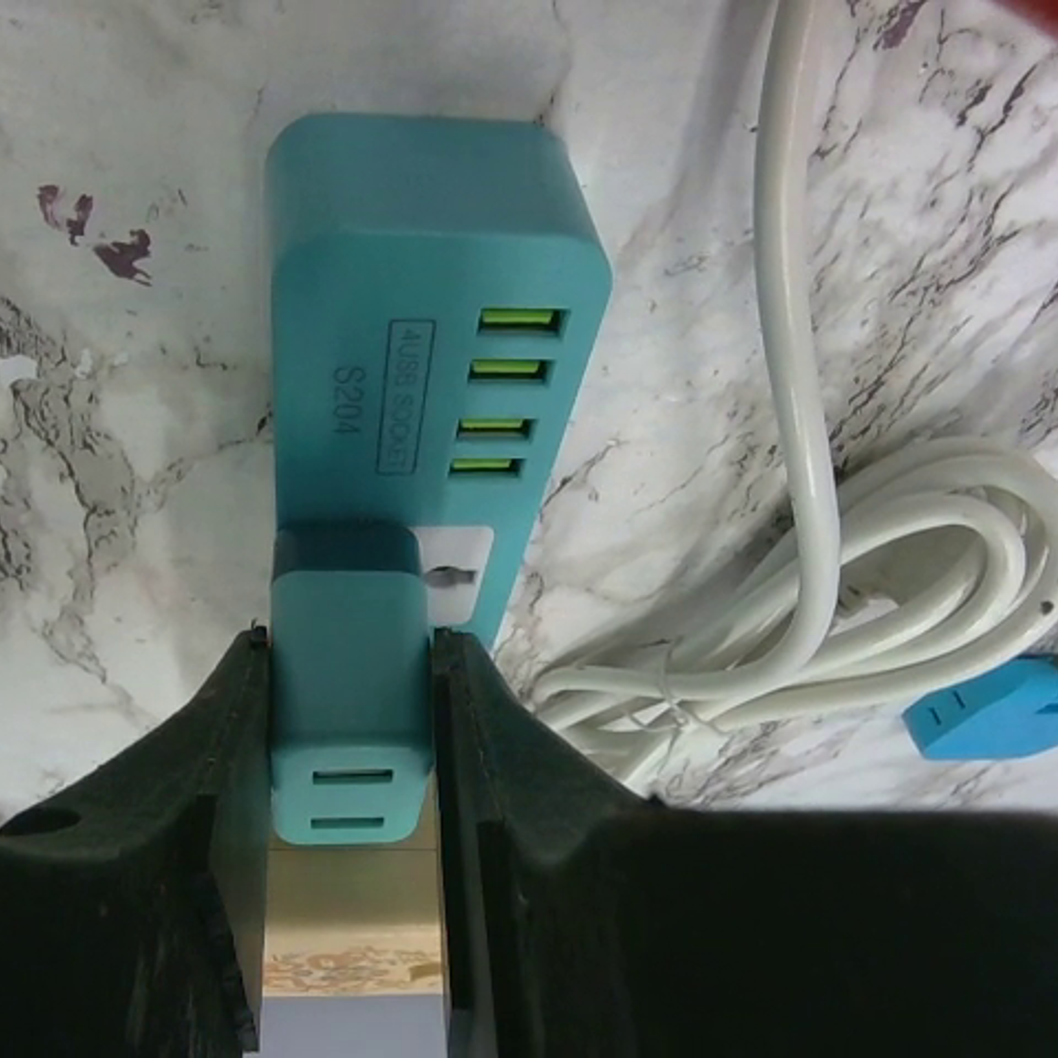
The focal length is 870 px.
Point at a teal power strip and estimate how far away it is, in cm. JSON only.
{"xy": [441, 276], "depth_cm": 11.8}
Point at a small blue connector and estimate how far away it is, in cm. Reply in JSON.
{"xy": [1041, 699], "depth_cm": 30.4}
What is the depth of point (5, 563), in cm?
20.3
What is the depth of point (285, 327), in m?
0.121
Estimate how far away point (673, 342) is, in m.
0.174
